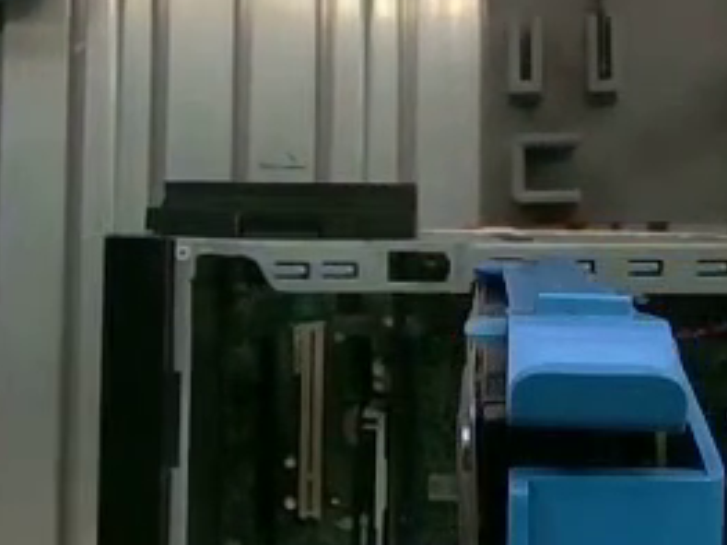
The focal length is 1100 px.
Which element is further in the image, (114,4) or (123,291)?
(114,4)

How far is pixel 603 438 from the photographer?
0.115 metres

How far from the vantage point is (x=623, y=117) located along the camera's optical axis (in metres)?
0.506

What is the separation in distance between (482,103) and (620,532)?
424mm

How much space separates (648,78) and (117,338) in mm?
278

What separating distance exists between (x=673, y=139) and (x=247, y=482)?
0.829 feet

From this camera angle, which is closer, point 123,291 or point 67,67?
point 123,291

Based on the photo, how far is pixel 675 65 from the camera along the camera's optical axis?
502 millimetres

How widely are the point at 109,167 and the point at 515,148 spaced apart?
19.8 centimetres

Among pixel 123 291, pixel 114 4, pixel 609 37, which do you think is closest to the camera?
pixel 123 291

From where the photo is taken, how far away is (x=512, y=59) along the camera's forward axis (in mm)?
489

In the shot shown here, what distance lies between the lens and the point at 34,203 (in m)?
0.545

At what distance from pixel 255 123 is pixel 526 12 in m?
0.140

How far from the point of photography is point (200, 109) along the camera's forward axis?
0.535 m

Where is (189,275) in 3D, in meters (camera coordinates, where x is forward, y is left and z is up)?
(0.364, 0.055, 0.000)

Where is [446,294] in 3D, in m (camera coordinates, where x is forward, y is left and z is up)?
(0.505, -0.039, -0.010)

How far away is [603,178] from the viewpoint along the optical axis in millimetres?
508

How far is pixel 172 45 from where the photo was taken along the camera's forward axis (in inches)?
21.05

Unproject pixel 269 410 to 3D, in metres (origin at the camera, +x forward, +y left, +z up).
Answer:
(0.515, 0.041, -0.062)

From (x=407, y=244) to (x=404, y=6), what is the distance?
0.211m

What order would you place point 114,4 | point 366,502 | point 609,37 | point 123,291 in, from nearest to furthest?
point 123,291 < point 366,502 < point 609,37 < point 114,4

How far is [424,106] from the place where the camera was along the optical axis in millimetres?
524
